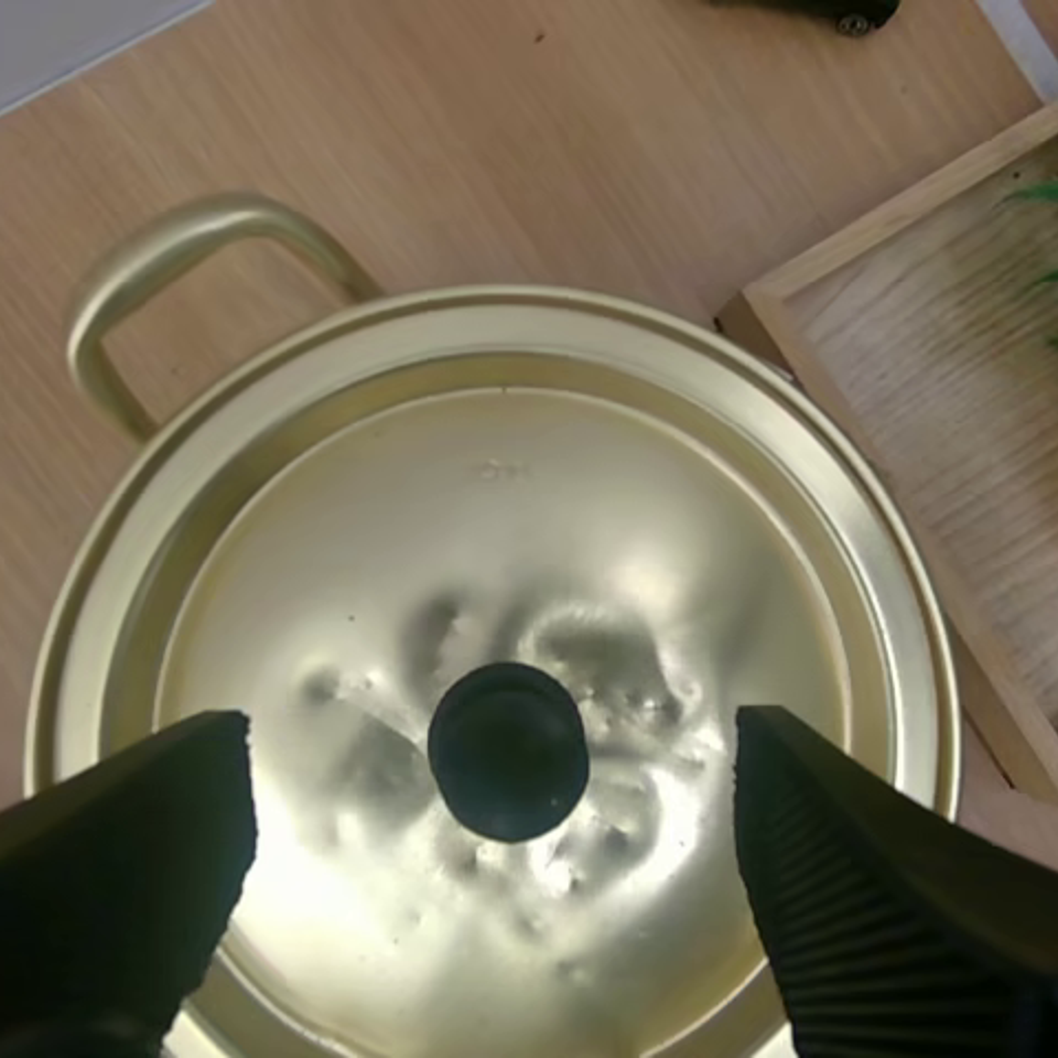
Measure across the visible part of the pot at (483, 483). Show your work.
True size ~ 16.7 cm
Edges: (51, 627), (942, 627)
Size in the image = 942 - 51 = 891 px
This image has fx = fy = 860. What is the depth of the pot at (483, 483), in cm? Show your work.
Depth = focal length * true size / size in the image = 860 * 16.7 / 891 = 16.1 cm
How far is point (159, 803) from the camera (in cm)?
9.0
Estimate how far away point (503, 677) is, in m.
0.144
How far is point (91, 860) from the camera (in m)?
0.078
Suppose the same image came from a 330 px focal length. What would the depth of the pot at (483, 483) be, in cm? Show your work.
Depth = focal length * true size / size in the image = 330 * 16.7 / 891 = 6.2 cm
